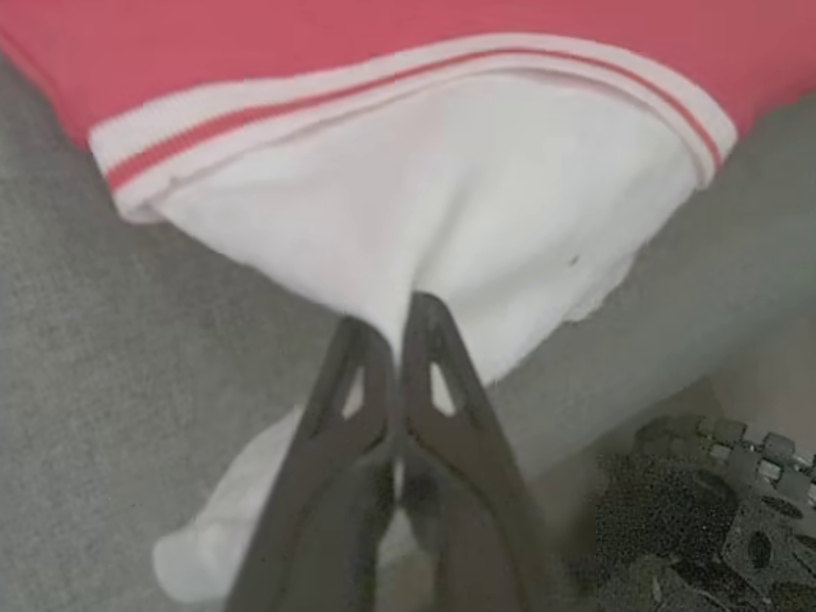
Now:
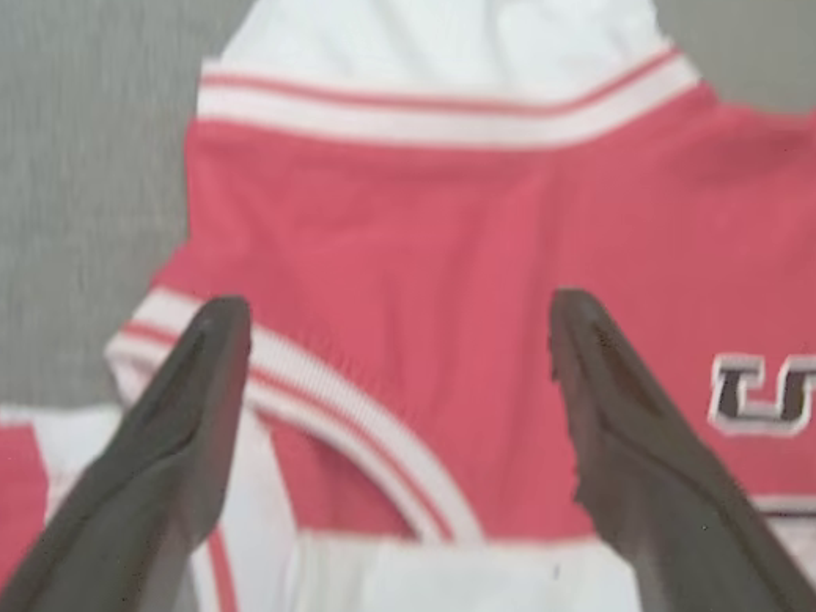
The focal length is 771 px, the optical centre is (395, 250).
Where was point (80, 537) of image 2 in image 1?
on the gripper
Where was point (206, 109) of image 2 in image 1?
out of view
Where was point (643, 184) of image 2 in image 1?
out of view
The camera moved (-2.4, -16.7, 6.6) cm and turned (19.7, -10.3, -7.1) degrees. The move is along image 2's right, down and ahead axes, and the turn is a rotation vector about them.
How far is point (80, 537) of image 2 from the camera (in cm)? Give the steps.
Match in image 1: it moves with the camera, so can't triangulate
Depth ≈ 6.8 cm
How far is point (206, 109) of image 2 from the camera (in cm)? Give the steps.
Match in image 1: out of view, so can't triangulate
Depth ≈ 20.0 cm
